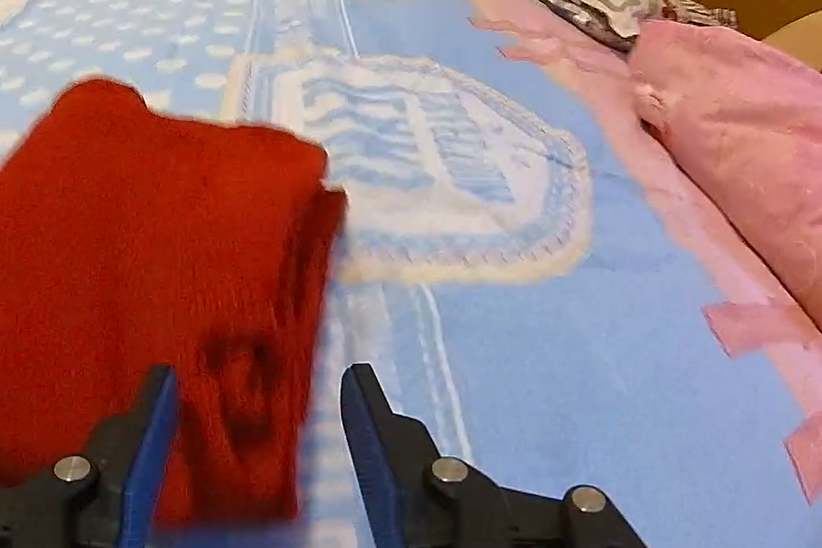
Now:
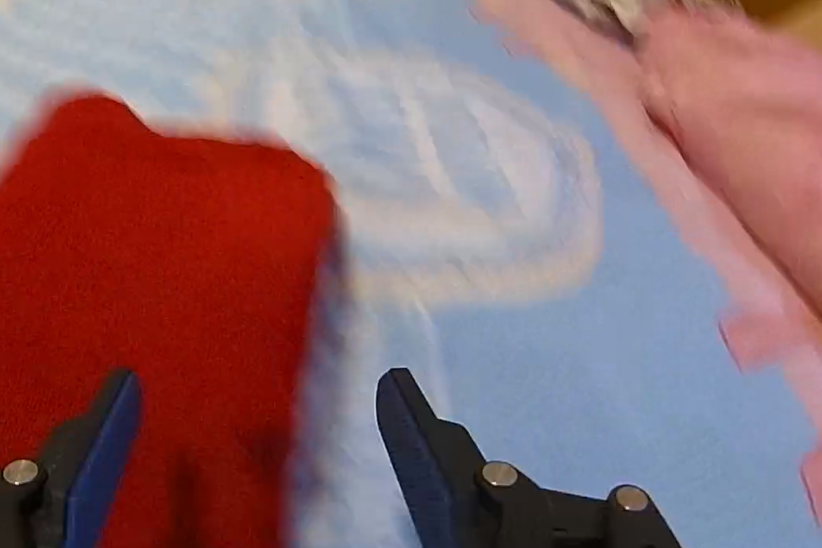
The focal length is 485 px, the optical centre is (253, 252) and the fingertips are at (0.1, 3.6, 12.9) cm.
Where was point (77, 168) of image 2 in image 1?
[87, 152]
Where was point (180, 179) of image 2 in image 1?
[187, 165]
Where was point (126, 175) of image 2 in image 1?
[135, 159]
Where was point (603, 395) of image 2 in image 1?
[593, 370]
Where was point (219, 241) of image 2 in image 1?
[225, 223]
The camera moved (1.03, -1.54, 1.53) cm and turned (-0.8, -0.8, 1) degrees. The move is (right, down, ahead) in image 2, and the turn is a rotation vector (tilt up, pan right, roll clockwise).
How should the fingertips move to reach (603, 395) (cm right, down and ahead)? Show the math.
Same point in image 1: (593, 370)
Lens distortion: too large to triangulate
Estimated depth ≈ 18.7 cm
Right of the camera ≈ 17.4 cm
Down from the camera ≈ 7.1 cm
Offset = (right, down, depth) - fingertips = (17.4, 7.1, 18.7) - (0.1, 3.6, 12.9) = (17.3, 3.5, 5.8) cm
Is that point where the fingertips would close? no
